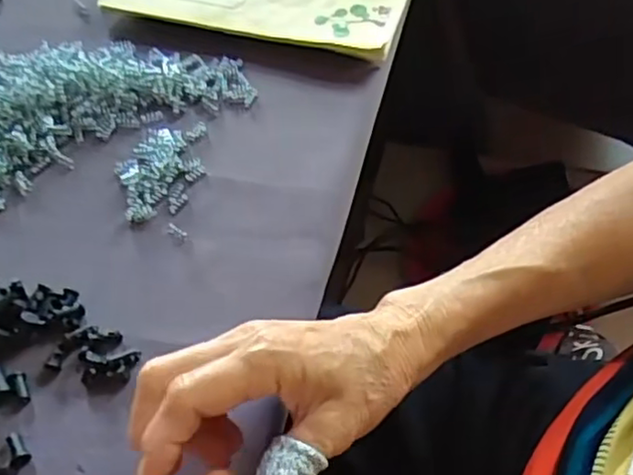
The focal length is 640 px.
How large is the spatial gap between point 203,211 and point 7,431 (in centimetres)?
16.2

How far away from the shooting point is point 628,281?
0.332m

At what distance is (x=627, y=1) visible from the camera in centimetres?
53.2

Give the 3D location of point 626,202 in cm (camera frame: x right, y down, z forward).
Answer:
(16.6, -1.8, 32.6)

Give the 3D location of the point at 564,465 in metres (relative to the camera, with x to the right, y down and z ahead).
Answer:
(0.134, 0.123, 0.312)

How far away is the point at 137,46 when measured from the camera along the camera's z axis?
0.493 meters

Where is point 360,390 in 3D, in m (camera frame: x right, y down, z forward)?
(0.020, 0.068, 0.272)

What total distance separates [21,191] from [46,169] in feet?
0.066

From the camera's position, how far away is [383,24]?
0.458 meters

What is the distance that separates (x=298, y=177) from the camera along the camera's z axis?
414 mm

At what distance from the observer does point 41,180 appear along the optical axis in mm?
446

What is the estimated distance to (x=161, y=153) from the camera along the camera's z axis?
43.4cm

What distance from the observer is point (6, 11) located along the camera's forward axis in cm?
54.0

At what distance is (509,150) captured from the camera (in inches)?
32.67

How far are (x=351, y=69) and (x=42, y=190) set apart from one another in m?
0.211
